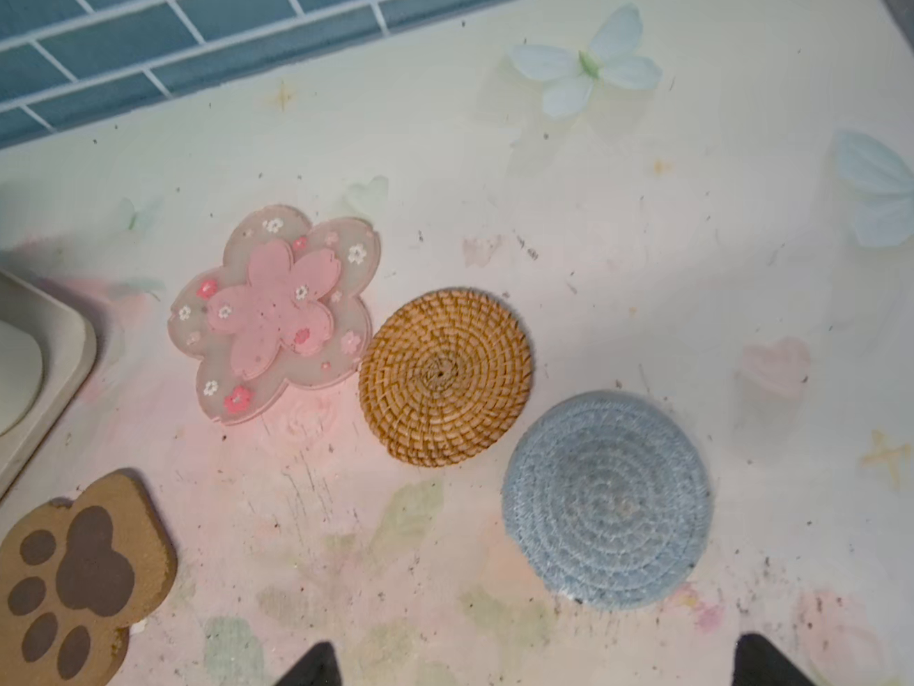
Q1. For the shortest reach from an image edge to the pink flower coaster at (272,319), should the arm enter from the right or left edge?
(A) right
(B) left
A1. (B)

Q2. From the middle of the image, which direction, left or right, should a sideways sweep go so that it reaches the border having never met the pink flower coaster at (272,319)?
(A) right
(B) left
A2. (A)

